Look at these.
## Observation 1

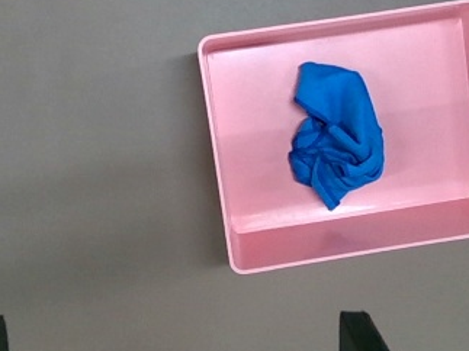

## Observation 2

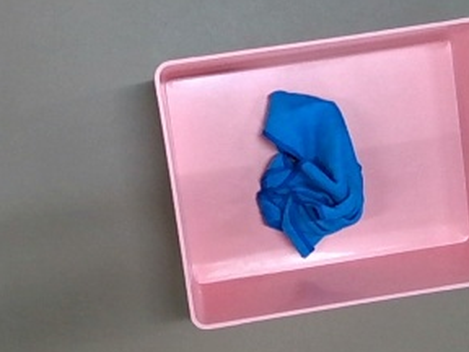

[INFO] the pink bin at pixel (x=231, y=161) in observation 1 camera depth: 653 millimetres.
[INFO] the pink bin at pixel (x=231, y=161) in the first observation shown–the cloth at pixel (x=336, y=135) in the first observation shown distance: 124 millimetres.
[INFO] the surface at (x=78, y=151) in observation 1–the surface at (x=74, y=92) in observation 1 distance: 68 millimetres.
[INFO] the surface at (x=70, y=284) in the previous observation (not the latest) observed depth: 666 millimetres.
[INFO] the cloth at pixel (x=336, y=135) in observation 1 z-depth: 610 millimetres.
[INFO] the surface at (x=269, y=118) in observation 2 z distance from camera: 631 millimetres.
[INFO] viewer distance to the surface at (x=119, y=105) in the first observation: 629 millimetres.
